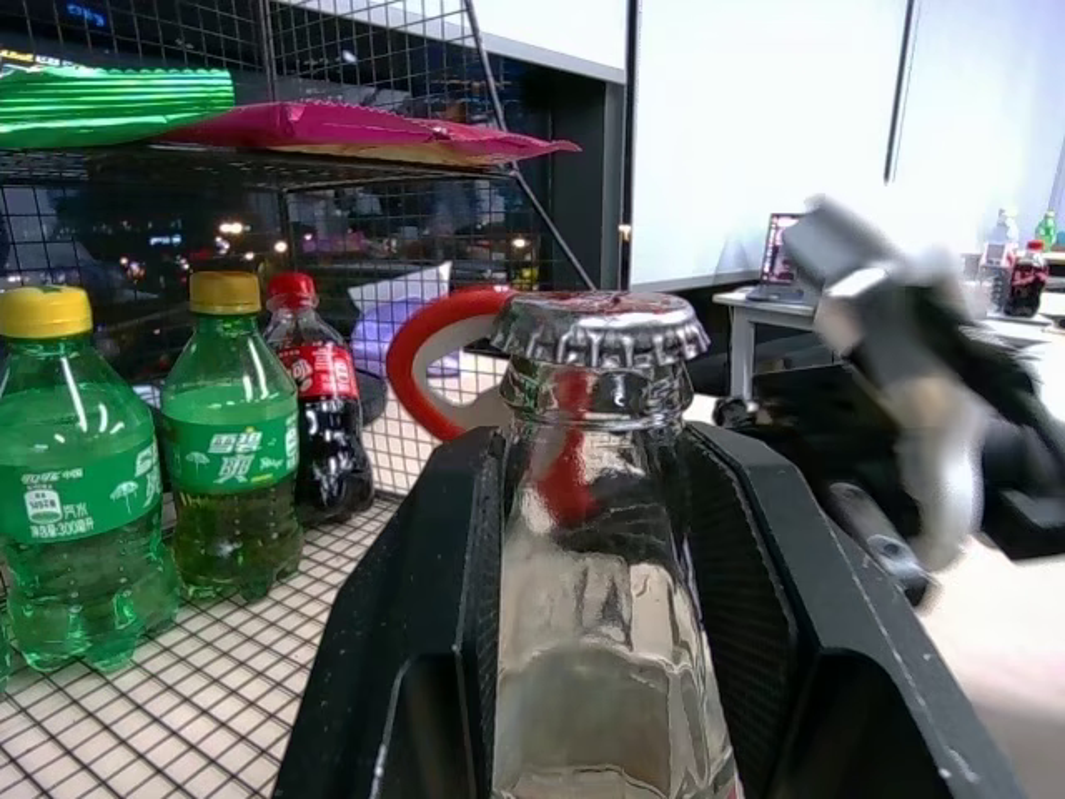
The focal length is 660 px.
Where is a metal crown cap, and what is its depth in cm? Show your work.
Location: (583, 328)
Edges: (495, 329), (703, 329)
Size in pixels = 703 − 495 = 208 px
True size ≈ 3.0 cm
Depth = focal length × true size ÷ size in pixels = 660 × 3.0 ÷ 208 = 9.5 cm
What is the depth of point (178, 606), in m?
0.311
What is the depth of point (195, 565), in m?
0.319
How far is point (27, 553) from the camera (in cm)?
25.3
